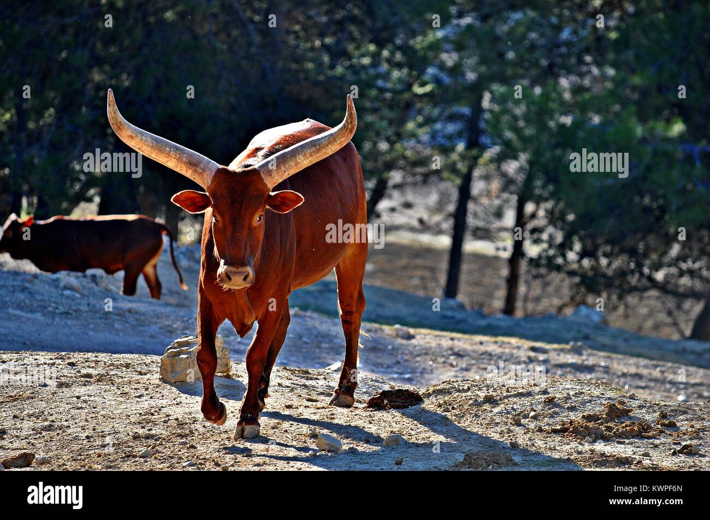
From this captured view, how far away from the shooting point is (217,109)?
62.1ft

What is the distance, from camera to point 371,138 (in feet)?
66.0

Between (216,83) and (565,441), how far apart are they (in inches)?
579

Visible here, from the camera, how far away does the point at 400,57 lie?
2150cm

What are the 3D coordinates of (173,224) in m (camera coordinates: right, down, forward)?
(-4.01, -0.78, 20.58)

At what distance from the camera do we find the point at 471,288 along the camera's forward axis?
27094mm

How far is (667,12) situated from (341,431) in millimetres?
15913

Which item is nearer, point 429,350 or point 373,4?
point 429,350

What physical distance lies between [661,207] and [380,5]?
7732 mm

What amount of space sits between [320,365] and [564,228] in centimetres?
1039

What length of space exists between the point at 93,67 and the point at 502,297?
13.3m

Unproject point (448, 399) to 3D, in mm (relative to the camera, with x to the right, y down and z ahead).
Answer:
(807, 1212, 8086)

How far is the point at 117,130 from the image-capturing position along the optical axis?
21.5 ft

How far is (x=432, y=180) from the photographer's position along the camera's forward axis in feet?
76.3

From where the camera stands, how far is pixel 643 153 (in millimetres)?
17109

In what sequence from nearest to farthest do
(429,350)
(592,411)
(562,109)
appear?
(592,411) < (429,350) < (562,109)

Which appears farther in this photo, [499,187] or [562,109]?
[499,187]

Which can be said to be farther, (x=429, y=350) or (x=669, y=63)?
(x=669, y=63)

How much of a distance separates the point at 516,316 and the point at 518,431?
17891mm

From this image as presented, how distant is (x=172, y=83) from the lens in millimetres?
18797

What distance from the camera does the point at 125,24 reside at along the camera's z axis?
18750 millimetres

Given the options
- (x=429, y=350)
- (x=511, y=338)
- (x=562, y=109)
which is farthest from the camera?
(x=562, y=109)

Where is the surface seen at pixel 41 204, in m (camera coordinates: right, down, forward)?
(-6.04, -1.06, 17.98)
